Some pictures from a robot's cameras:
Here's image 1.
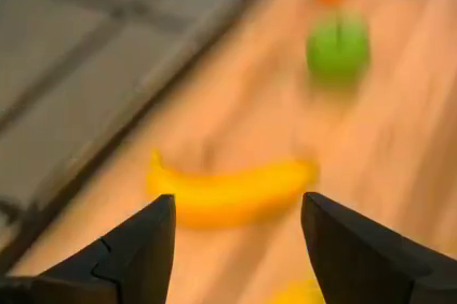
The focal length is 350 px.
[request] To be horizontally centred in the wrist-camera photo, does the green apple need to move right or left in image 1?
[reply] left
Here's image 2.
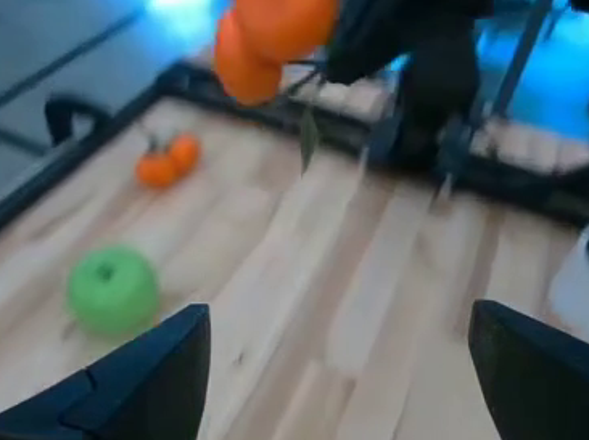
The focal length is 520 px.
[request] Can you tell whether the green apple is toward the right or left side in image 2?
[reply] left
